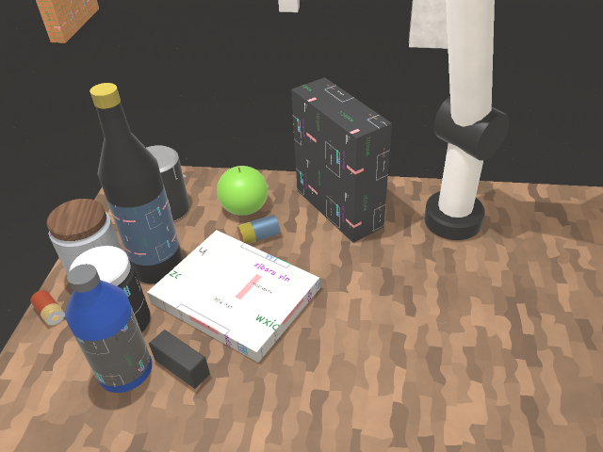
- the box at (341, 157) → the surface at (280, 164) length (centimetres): 132.6
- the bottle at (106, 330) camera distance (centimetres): 64.2
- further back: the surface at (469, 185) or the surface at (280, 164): surface at (280, 164)
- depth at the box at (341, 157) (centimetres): 81.7
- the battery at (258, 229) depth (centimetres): 88.9
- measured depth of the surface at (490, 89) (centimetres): 72.7
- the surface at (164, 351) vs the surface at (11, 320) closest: surface at (164, 351)
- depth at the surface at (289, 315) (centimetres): 77.3
